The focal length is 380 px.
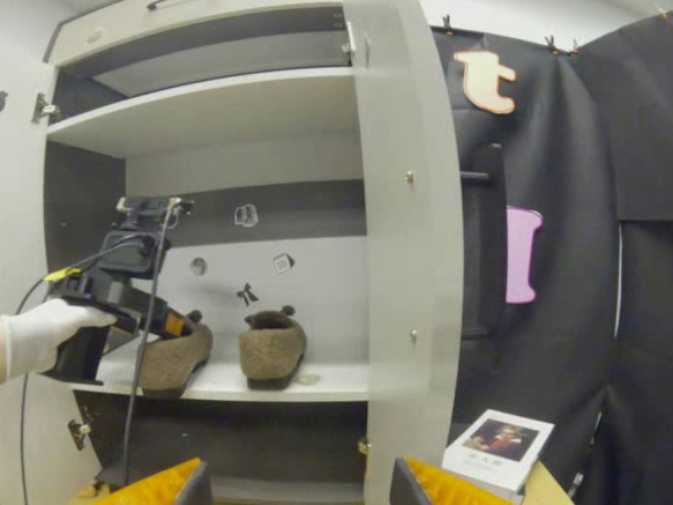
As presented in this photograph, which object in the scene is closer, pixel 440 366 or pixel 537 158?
pixel 440 366

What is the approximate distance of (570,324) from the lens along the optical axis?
92.5 cm

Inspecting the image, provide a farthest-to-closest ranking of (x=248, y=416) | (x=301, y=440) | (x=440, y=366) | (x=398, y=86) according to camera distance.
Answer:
(x=248, y=416) → (x=301, y=440) → (x=398, y=86) → (x=440, y=366)

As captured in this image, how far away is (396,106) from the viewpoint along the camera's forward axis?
0.23 meters

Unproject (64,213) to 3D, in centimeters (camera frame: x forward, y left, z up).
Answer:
(49.4, 44.6, 10.0)

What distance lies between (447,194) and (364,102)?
274mm

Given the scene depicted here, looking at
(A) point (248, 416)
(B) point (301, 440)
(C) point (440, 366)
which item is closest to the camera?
(C) point (440, 366)

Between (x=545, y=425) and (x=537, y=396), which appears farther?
(x=537, y=396)

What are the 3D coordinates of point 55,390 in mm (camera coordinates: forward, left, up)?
(408, 432, -219)

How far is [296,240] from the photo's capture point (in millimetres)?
718

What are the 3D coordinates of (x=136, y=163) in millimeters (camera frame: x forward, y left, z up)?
(701, 420, 240)

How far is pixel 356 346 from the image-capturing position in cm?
62.8

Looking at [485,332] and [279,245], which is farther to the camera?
[279,245]

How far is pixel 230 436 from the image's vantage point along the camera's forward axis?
60.5 centimetres

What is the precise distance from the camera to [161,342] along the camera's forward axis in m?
0.44

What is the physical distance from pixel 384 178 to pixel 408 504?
0.26 meters

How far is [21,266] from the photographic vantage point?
383mm

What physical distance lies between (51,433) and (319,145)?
751 millimetres

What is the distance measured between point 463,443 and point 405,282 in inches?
24.16

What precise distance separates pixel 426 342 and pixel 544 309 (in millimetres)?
947

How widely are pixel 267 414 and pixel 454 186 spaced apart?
27.86 inches

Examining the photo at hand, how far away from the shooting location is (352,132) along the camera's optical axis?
0.69m

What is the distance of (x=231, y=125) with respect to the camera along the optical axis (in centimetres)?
60.2
